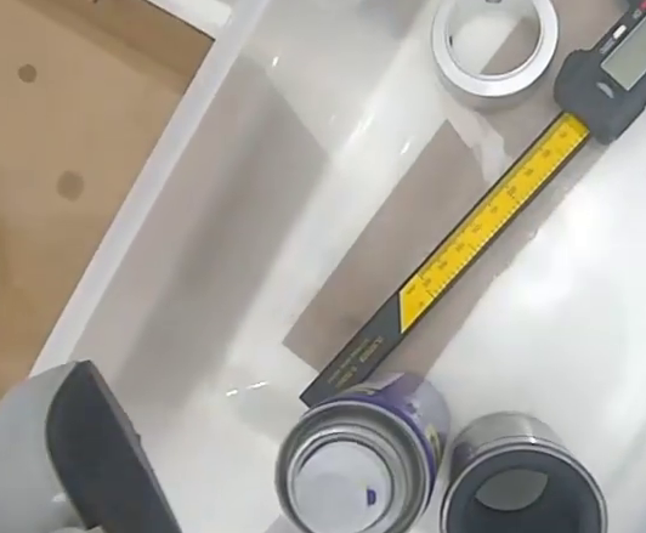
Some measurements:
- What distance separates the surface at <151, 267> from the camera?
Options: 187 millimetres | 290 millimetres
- 187 millimetres
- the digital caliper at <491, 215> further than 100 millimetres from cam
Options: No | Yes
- Yes
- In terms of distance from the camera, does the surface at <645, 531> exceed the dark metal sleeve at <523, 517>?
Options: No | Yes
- Yes
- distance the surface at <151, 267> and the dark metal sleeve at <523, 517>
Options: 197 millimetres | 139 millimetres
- 139 millimetres
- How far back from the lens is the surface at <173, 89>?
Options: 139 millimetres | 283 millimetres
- 283 millimetres
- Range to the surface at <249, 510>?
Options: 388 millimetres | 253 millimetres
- 253 millimetres
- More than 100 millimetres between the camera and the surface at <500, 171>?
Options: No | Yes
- Yes
